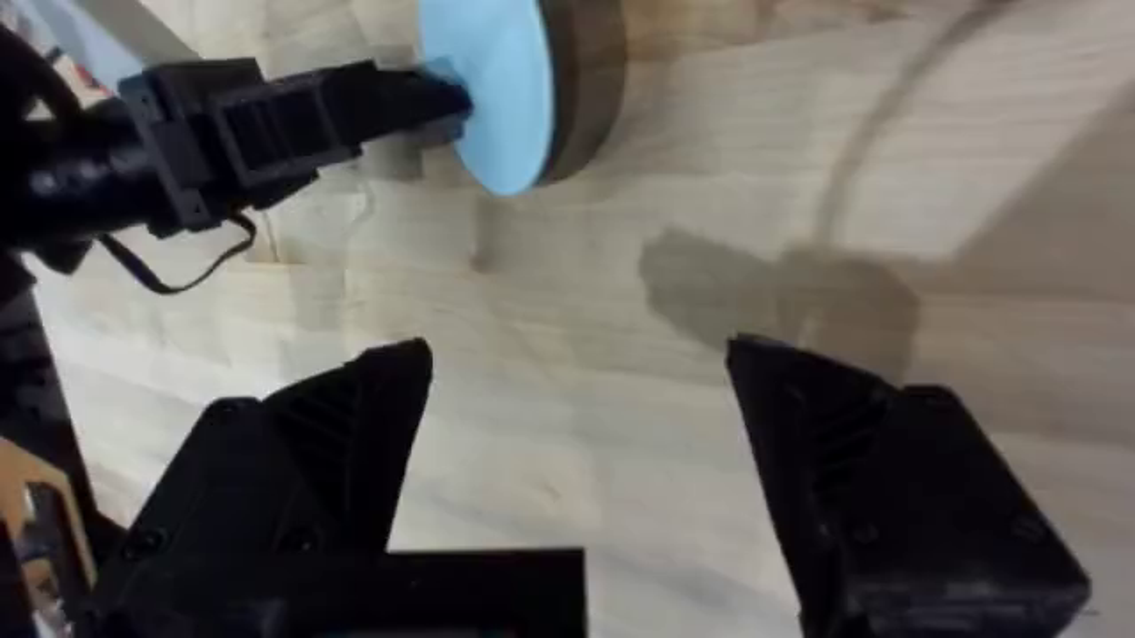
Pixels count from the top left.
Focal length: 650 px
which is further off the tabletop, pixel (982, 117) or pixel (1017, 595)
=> Pixel (1017, 595)
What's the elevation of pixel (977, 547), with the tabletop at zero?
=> 0.157 meters
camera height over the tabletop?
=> 0.246 meters
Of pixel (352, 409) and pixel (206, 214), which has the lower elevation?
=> Pixel (206, 214)
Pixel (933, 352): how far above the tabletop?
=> 0.000 meters
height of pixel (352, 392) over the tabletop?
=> 0.176 meters
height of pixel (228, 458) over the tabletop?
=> 0.203 meters
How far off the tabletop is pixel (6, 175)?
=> 0.153 meters
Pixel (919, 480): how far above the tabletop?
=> 0.148 meters
